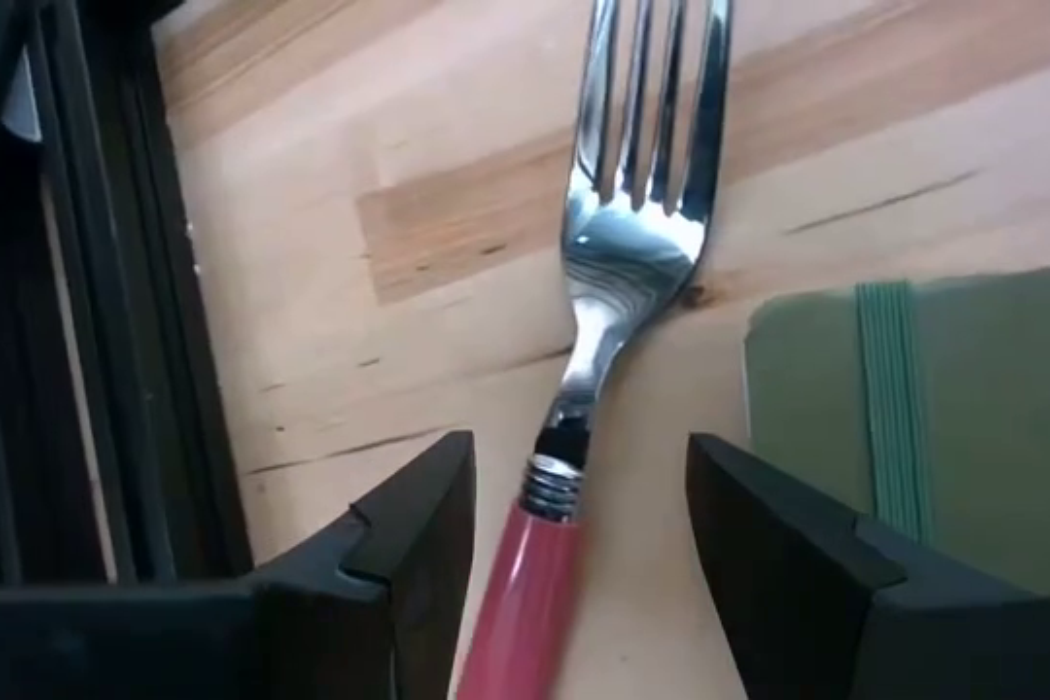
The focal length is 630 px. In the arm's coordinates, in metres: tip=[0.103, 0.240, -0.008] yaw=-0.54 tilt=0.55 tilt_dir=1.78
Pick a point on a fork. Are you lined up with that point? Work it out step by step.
Fork: pixel (636, 222)
Going straight down, the gripper lands at: (604, 461)
Gap right in the image ≈ 0.007 m
Gap up in the image ≈ 0.043 m
Image right, in the arm's axes = (cos(yaw), sin(yaw)) = (cos(-0.54), sin(-0.54)) = (0.858, -0.514)
Image up, in the arm's axes = (-sin(yaw), cos(yaw)) = (0.514, 0.858)
Move = gap right × image right + gap up × image up = 0.007 × (0.858, -0.514) + 0.043 × (0.514, 0.858) = (0.028, 0.033) m
Target = tip + move = (0.103, 0.240) + (0.028, 0.033) = (0.131, 0.273) m
Length of the move = √(0.028² + 0.033²) = 0.043 m
Lined up (within 0.02 m)? 0.043 ≥ 0.02, so no
